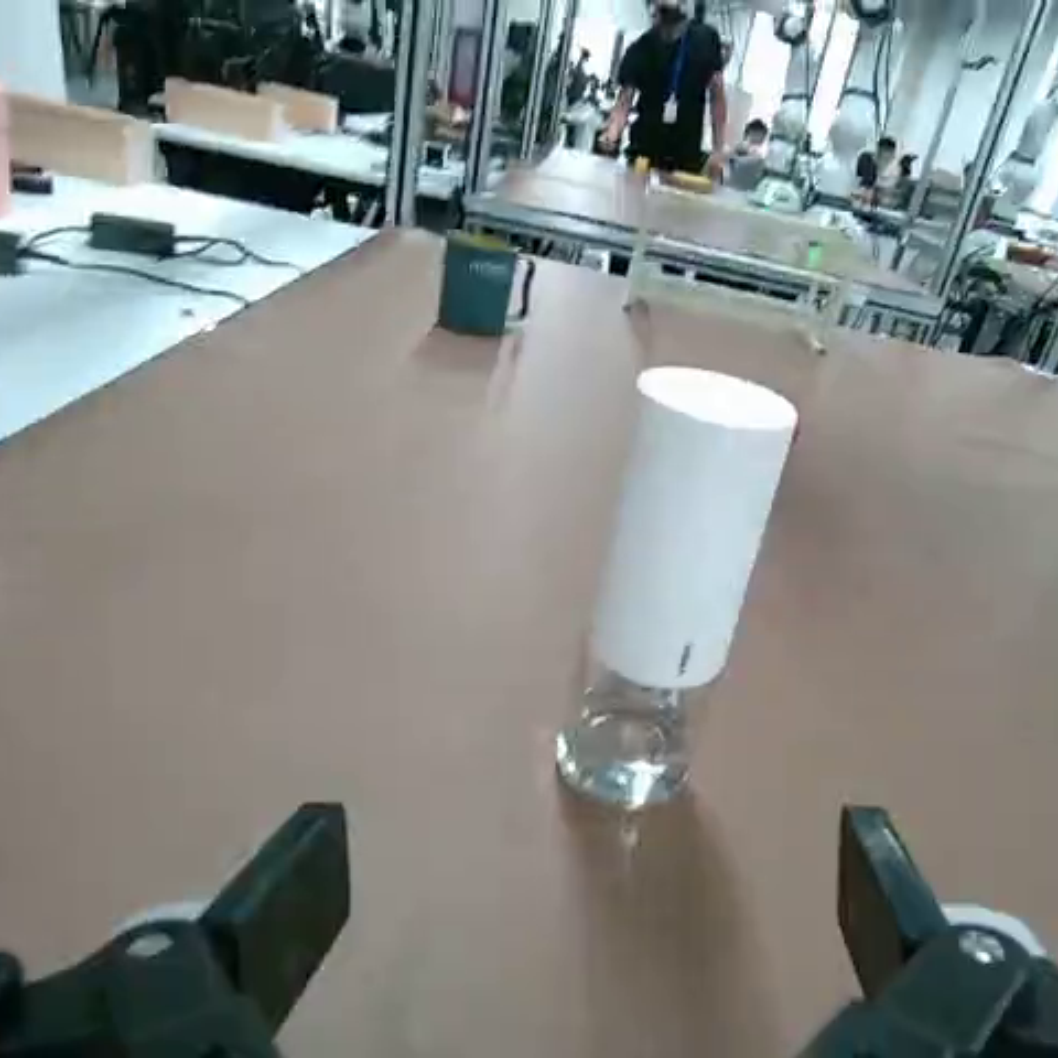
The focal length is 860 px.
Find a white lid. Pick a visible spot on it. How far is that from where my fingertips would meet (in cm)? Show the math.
Where the fingertips would meet: at (599, 818), depth ≈ 15.6 cm
White lid: at (691, 532), depth ≈ 31.2 cm
Ahead = object depth − fingertip depth = 31.2 − 15.6 = 15.6 cm
Right of the fingertips ≈ 2.5 cm
Down from the fingertips ≈ -5.4 cm
Total distance = √(ahead² + right² + down²) = √(15.6² + 2.5² + (-5.4)²) = 16.7 cm
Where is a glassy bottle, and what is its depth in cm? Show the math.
Location: (627, 746)
Edges: (616, 802), (723, 375)
Size in pixels = √((723 − 616)² + (802 − 375)²) = 440 px
True size ≈ 18.6 cm
Distance = focal length × true size ÷ size in pixels = 860 × 18.6 ÷ 440 = 36.4 cm
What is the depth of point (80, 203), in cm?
116.4
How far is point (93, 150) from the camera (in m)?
1.30
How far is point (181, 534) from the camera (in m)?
0.49
